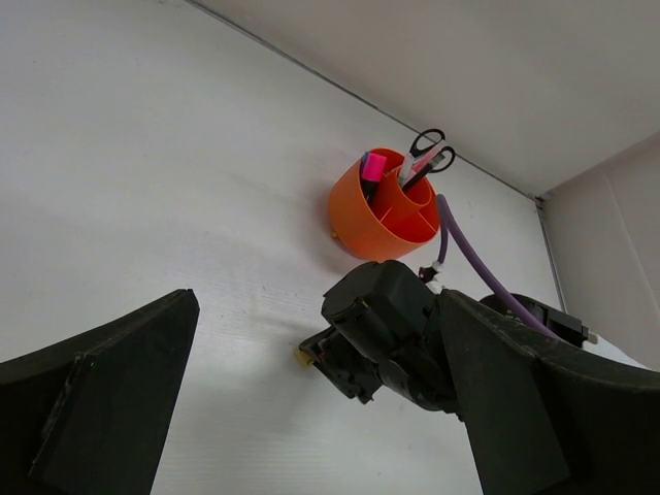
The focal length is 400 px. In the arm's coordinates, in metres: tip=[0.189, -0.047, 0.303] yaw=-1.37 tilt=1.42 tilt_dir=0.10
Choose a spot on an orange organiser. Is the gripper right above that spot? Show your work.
Orange organiser: at (399, 222)
Where the gripper would land: (156, 402)
Error right in the picture ≈ 0.259 m
Error up in the picture ≈ 0.246 m
Picture right, in the arm's axes = (cos(yaw), sin(yaw)) = (cos(-1.37), sin(-1.37)) = (0.199, -0.980)
Picture up, in the arm's axes = (-sin(yaw), cos(yaw)) = (0.980, 0.199)
Move = error right × picture right + error up × picture up = 0.259 × (0.199, -0.980) + 0.246 × (0.980, 0.199) = (0.293, -0.205) m
New position = tip + move = (0.189, -0.047) + (0.293, -0.205) = (0.482, -0.252) m
Distance to move = √(0.293² + (-0.205)²) = 0.358 m
Lined up (within 0.02 m)? 0.358 ≥ 0.02, so no
